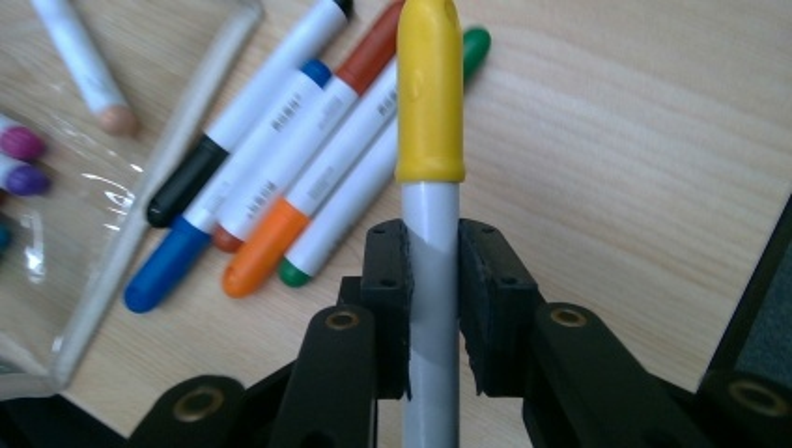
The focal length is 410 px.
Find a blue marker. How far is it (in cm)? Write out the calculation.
Position in the image: (161, 275)
Edge pixels: (131, 310), (322, 64)
Apparent span = √((322 - 131)² + (310 - 64)²) = 311 px
Real span ≈ 13.5 cm
Depth = focal length × real span / apparent span = 410 × 13.5 / 311 = 17.8 cm
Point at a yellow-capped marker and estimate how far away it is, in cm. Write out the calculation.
Position in the image: (430, 32)
Edge pixels: (398, 91), (462, 91)
Apparent span = 462 - 398 = 64 px
Real span ≈ 1.6 cm
Depth = focal length × real span / apparent span = 410 × 1.6 / 64 = 10.2 cm
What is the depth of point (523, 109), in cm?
17.8
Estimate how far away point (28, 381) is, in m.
0.174
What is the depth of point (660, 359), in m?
0.161
